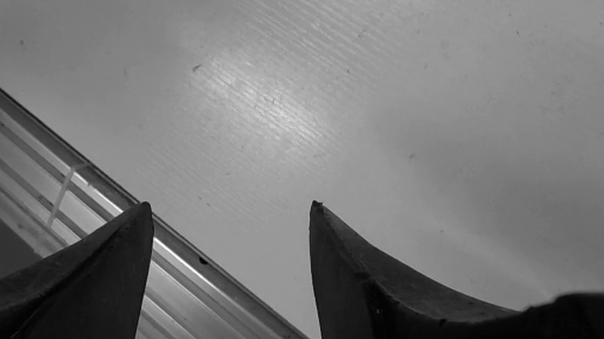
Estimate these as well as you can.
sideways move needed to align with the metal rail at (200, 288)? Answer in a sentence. Seen from the wrist camera, the metal rail at (200, 288) is offset from the fingertips by 0.03 m to the left.
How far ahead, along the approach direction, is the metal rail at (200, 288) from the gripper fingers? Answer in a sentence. The along-axis distance from the fingertips to the metal rail at (200, 288) works out to 0.06 m.
